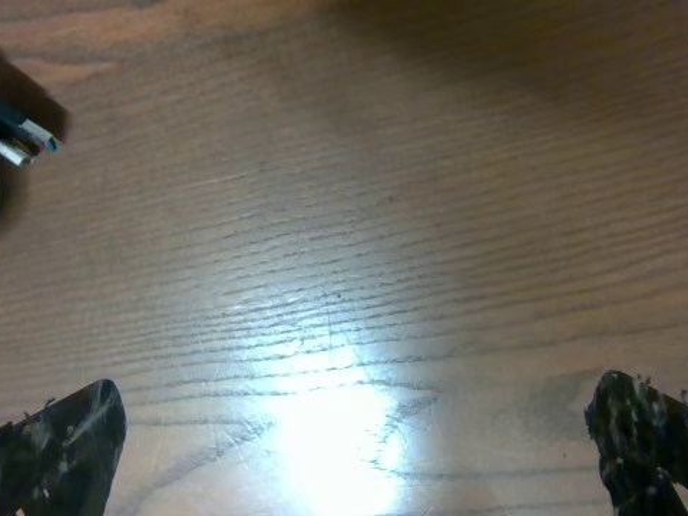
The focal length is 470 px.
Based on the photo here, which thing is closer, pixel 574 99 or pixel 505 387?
pixel 574 99

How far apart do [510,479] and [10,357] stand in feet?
0.87

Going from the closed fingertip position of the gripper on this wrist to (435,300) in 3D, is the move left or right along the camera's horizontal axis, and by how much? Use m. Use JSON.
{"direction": "right", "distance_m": 0.042}

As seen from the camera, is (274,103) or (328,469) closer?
(274,103)

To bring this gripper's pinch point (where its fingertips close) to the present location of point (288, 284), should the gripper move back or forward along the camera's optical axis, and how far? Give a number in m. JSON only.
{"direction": "forward", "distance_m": 0.126}

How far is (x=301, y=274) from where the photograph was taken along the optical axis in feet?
0.72

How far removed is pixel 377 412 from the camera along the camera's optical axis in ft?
0.77

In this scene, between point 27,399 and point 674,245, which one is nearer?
point 674,245

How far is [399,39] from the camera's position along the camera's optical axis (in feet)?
0.63

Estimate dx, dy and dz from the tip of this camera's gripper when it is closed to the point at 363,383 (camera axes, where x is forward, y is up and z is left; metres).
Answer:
(0.136, -0.028, -0.009)

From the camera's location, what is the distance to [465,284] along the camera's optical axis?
0.22 m

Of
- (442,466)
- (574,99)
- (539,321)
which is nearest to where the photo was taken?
(574,99)

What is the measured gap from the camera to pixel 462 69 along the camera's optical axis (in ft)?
0.64

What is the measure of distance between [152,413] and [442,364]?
0.15 m

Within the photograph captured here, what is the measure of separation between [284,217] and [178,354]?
8.9cm

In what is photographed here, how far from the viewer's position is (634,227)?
0.20 m

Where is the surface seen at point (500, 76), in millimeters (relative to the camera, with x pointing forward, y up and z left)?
(194, 76, -66)

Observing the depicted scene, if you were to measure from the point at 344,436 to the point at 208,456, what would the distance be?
0.07 meters

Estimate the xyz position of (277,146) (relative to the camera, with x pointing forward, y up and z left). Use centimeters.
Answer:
(20.6, 4.9, 2.9)

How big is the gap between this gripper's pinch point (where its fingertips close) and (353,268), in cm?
12.5

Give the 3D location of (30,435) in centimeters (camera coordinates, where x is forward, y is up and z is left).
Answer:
(7.1, -2.7, 4.8)

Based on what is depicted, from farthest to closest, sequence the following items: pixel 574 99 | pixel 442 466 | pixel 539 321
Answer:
pixel 442 466, pixel 539 321, pixel 574 99

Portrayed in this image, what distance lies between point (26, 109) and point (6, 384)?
14.1 cm

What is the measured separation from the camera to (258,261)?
219 mm

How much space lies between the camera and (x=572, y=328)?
8.59 inches

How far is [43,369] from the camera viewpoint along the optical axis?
0.782 ft

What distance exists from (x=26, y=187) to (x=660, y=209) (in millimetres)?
289
